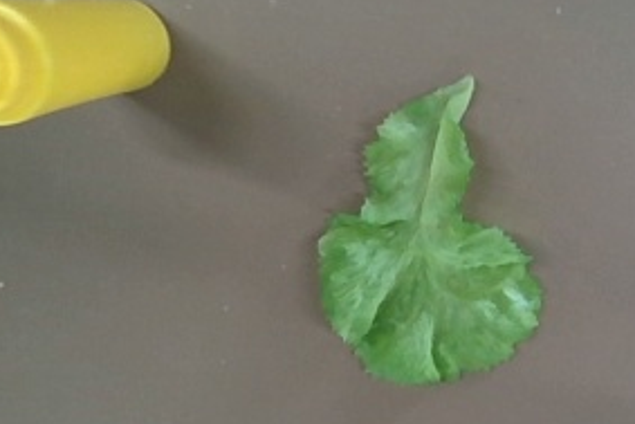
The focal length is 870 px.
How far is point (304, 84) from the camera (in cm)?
46.0
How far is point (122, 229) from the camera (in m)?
0.49
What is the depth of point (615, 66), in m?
0.45
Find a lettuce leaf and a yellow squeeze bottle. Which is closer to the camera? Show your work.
Lettuce leaf: pixel (425, 250), depth: about 46.9 cm
Yellow squeeze bottle: pixel (48, 54), depth: about 33.1 cm
Depths: 33.1 < 46.9
Answer: yellow squeeze bottle
